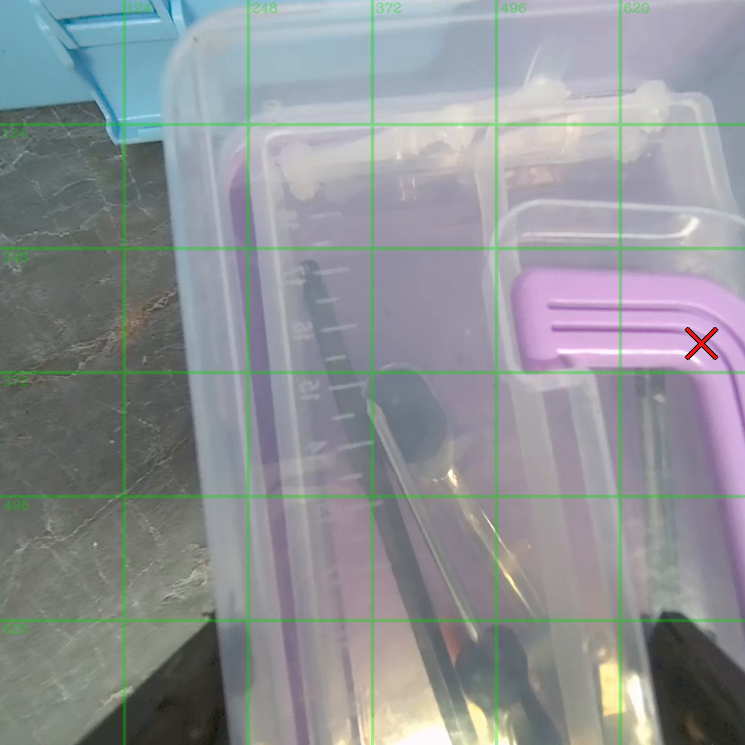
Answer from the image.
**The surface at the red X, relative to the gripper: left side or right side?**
right

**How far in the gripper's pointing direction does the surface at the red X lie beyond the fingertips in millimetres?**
28

